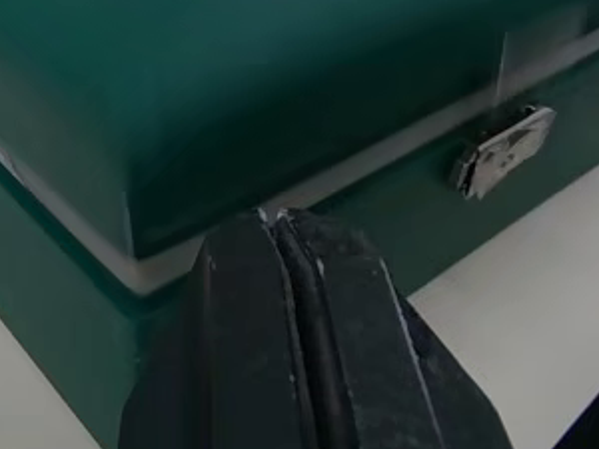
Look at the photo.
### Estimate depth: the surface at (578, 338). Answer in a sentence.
Its depth is about 22.0 cm.

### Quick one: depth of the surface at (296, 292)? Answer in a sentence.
It's 7.5 cm away.

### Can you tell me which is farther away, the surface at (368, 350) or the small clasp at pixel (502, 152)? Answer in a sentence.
The small clasp at pixel (502, 152) sits farther back.

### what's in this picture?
a close-up of a dark gripper in front of a green box with a metal latch, sitting on a pale surface.

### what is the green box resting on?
it's resting on a pale, whitish surface.

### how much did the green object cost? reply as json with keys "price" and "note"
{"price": null, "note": "can't tell the price from the photo"}

